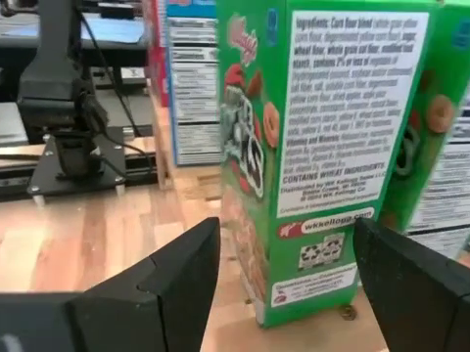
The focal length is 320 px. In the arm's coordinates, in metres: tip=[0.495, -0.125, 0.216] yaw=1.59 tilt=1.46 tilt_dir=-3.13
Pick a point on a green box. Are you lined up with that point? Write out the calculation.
Green box: pixel (319, 147)
Where the gripper would land if it went straight down: (285, 271)
Gap right in the image: about 0.005 m
Gap up in the image: about -0.005 m (as if seen from straight overhead; perspective puts the point's pixel above the landing spot)
Image right, in the arm's axes = (cos(yaw), sin(yaw)) = (cos(1.59), sin(1.59)) = (-0.019, 1.000)
Image up, in the arm's axes = (-sin(yaw), cos(yaw)) = (-1.000, -0.019)
Move = gap right * image right + gap up * image up = 0.005 * (-0.019, 1.000) + (-0.005) * (-1.000, -0.019) = (0.005, 0.005) m
Goal = tip + move = (0.495, -0.125) + (0.005, 0.005) = (0.500, -0.120) m
Length of the move = sqrt(0.005^2 + 0.005^2) = 0.007 m
Lined up (within 0.02 m)? 0.007 < 0.02, so yes
